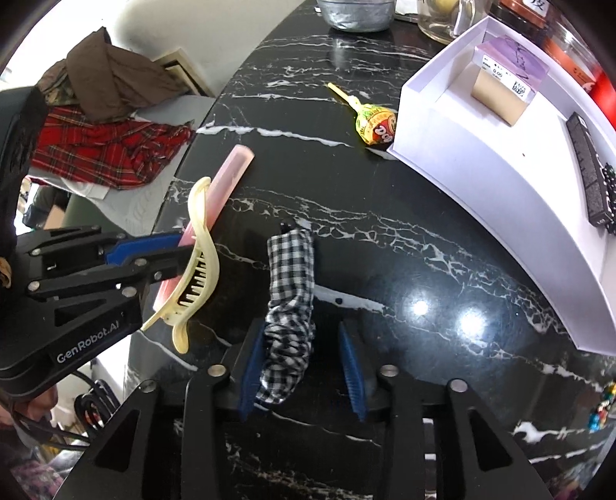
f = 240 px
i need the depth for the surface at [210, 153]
Depth: 16.8cm.
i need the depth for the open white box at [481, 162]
Depth: 7.9cm.
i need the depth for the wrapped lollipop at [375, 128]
Depth: 11.8cm.
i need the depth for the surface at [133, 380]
Depth: 15.9cm.
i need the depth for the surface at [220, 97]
Depth: 17.9cm.
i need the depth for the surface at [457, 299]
Depth: 11.4cm.
